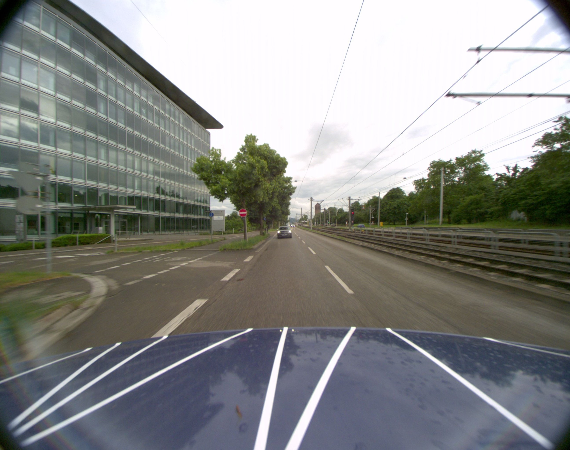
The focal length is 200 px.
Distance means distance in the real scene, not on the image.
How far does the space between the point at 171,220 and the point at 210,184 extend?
33.7m

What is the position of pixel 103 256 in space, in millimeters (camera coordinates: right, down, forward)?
(-11780, 1927, 12943)

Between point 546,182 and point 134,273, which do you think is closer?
point 134,273

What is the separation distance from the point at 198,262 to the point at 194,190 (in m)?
47.2

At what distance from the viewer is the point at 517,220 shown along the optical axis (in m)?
25.0

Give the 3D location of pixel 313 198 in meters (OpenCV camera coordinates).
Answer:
(6.28, -6.60, 46.80)

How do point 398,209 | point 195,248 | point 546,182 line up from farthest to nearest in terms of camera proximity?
point 398,209 → point 546,182 → point 195,248

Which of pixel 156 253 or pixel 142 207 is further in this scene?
pixel 142 207

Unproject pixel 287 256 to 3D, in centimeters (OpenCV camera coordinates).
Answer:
(5, 153, 1055)

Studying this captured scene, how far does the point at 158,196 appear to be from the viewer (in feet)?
133

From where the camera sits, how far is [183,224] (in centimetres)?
4782

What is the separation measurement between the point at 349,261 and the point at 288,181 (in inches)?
781

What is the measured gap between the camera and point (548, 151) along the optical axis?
26.9 meters

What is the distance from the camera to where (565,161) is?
92.8ft

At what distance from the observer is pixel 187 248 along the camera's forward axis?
15.2 metres

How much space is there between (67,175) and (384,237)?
130 feet

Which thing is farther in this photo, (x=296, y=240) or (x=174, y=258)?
(x=296, y=240)

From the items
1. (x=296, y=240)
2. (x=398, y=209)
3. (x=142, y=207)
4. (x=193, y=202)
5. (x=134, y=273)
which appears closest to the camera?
(x=134, y=273)

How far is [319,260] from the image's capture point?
8.10 metres

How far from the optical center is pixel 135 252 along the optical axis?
14.1 meters

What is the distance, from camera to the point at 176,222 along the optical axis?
45264mm

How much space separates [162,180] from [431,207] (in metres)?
62.6

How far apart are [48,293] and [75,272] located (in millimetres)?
4598
